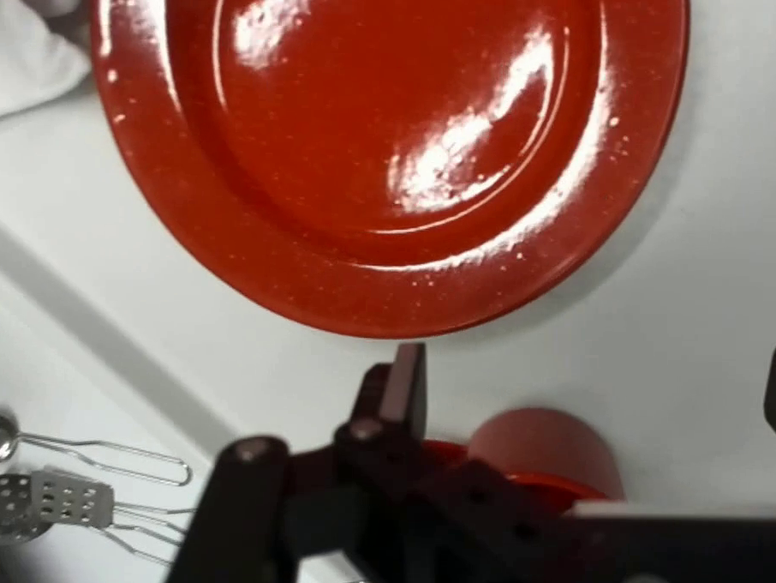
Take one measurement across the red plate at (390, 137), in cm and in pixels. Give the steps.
Actual size ≈ 23.8 cm
Edge pixels: (126, 161), (655, 161)
Size in pixels = 655 - 126 = 529 px
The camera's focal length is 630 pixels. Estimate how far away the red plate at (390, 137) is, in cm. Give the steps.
Distance from the camera = focal length · actual size / size in pixels = 630 · 23.8 / 529 = 28.3 cm
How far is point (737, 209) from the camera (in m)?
0.280
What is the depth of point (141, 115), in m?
0.287
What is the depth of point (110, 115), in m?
0.287
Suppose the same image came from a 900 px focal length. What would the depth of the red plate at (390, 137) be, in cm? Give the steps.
Distance from the camera = focal length · actual size / size in pixels = 900 · 23.8 / 529 = 40.5 cm
